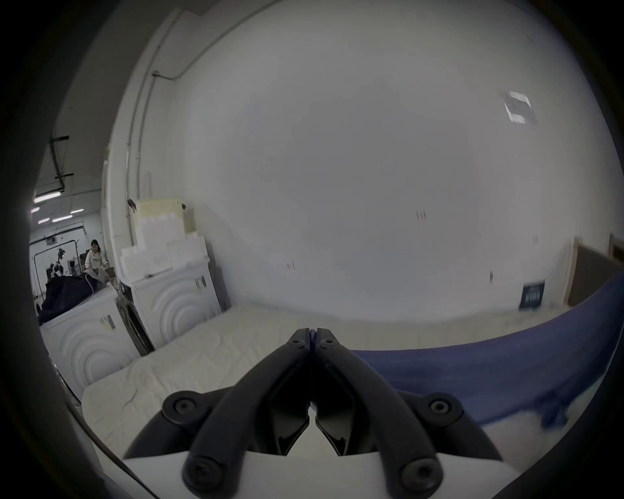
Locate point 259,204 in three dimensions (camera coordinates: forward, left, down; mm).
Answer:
(964, 291, -250)

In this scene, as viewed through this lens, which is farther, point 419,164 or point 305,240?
point 305,240

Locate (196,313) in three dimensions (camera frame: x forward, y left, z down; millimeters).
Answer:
(975, 737, 406)

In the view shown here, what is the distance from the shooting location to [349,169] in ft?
2.374

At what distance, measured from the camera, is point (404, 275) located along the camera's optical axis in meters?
0.722

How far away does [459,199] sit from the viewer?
0.558 meters

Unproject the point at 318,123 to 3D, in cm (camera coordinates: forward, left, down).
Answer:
(72.6, -2.5, -58.6)

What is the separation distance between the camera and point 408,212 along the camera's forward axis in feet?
2.175

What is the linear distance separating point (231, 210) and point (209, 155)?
19.00 inches

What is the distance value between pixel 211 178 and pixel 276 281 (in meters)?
0.847

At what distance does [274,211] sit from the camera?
931mm

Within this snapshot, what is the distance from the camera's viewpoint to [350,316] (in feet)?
2.862

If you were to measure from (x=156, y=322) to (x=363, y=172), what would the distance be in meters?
1.290

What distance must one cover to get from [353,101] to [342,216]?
0.542 m

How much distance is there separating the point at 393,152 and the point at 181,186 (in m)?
1.632

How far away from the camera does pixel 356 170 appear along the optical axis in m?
0.715

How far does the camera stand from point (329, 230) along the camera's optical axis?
0.827m

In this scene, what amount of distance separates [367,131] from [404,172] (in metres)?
0.233

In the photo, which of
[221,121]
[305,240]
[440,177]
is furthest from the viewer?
[221,121]

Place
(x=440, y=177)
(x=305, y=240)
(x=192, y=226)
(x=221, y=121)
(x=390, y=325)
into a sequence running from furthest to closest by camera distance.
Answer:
(x=192, y=226), (x=221, y=121), (x=305, y=240), (x=390, y=325), (x=440, y=177)

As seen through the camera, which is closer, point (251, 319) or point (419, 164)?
point (419, 164)

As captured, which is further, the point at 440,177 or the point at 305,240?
the point at 305,240

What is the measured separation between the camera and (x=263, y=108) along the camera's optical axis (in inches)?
32.17
